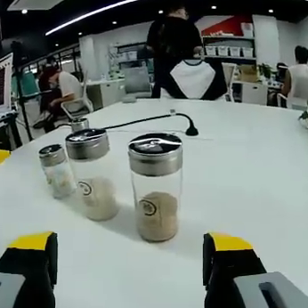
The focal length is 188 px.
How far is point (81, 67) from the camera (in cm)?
571.2
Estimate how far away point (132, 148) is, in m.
0.176
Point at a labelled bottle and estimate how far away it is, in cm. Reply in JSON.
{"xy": [156, 186], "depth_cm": 17.4}
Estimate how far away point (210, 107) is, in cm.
81.7
